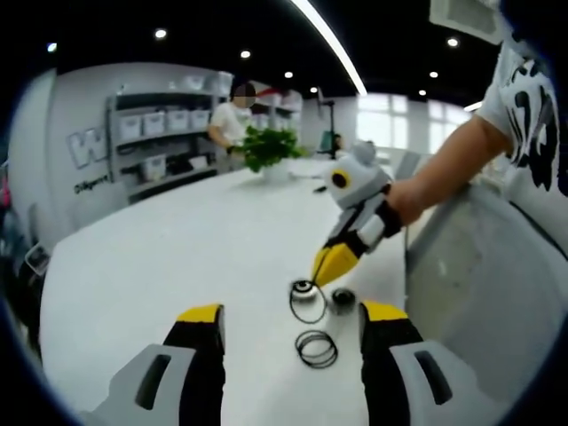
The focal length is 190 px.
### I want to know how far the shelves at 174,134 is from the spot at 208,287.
Approximately 85.3 inches

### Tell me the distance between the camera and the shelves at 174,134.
Approximately 68.2 inches

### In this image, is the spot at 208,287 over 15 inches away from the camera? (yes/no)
No

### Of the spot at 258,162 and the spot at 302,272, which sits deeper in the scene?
The spot at 258,162

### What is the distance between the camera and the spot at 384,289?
Approximately 10.2 inches

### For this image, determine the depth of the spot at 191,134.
Approximately 85.3 inches

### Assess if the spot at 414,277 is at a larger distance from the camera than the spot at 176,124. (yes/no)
No

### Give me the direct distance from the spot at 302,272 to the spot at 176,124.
Approximately 89.8 inches

